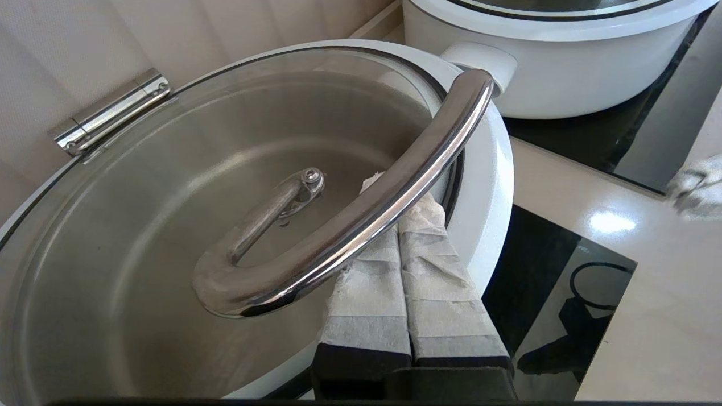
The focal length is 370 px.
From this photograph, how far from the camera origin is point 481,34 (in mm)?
366

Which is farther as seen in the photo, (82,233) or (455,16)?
(455,16)

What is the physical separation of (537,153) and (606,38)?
4.84 inches

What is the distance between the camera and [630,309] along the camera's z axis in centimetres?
31.1

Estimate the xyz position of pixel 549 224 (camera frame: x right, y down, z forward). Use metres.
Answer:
(0.182, 0.021, 0.358)

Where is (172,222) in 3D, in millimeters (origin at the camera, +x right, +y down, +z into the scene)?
(-174, 18, 342)

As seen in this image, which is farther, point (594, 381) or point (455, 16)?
point (455, 16)

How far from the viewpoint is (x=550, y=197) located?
380mm

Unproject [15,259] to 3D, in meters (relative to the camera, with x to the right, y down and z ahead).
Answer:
(-0.237, 0.039, 0.253)

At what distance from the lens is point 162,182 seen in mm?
344

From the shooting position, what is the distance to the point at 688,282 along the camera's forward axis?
0.320m

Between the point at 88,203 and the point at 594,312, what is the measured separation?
1.399 ft

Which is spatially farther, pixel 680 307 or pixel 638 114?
pixel 638 114

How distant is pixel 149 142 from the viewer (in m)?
0.339

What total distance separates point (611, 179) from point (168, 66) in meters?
0.481

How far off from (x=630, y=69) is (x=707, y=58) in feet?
0.581

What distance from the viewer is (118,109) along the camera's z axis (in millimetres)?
349

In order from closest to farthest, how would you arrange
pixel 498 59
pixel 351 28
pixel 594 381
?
pixel 594 381 → pixel 498 59 → pixel 351 28

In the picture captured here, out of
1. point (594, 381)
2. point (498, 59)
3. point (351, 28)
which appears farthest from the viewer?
point (351, 28)

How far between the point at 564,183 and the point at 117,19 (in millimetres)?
463

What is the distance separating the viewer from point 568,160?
15.82 inches

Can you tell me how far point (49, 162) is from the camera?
0.356 m

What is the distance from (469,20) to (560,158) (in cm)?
17.6
